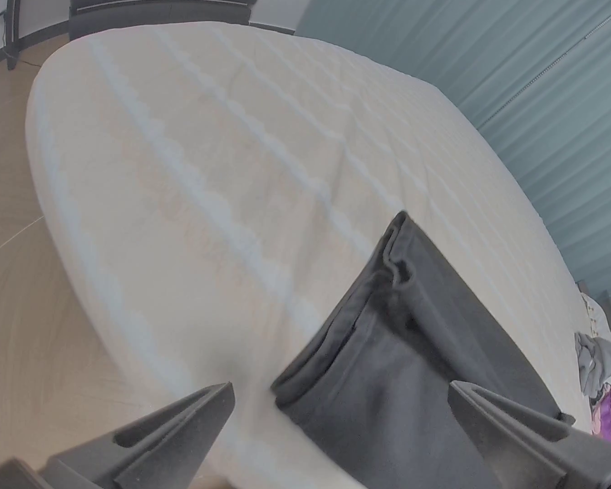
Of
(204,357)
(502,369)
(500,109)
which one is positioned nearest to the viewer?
(204,357)

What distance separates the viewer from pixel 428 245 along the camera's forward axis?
0.691 feet

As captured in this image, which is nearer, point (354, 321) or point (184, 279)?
point (184, 279)

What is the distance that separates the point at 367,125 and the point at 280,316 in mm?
279

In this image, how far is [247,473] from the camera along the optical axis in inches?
3.33

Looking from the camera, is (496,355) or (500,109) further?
(500,109)

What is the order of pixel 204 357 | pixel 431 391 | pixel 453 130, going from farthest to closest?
pixel 453 130 > pixel 431 391 > pixel 204 357

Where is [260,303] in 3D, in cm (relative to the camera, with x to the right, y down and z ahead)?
(-2.5, 3.2, 12.9)

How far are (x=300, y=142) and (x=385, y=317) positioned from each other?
168 mm

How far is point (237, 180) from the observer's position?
16.3 centimetres

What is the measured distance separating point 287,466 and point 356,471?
4.1 centimetres

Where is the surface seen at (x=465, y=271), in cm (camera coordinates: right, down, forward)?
(18.1, 2.8, 22.9)

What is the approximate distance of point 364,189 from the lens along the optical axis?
0.717 ft

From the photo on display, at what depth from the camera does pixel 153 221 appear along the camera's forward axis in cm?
12.7

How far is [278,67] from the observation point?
0.926 ft

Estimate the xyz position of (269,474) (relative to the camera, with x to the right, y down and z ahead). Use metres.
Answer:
(-0.023, 0.114, 0.086)

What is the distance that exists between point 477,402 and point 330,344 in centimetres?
8.5

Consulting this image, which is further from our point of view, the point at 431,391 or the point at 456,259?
the point at 456,259

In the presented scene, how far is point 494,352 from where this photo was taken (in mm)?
185

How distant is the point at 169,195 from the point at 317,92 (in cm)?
24.3

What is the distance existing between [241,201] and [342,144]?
13.9 cm

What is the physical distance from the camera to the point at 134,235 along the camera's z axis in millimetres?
120

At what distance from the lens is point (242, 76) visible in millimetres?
236
